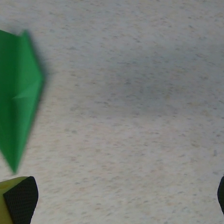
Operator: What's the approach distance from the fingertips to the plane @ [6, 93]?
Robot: I'd say 6.8 in.
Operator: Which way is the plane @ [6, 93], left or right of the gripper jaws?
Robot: Hmm, left.
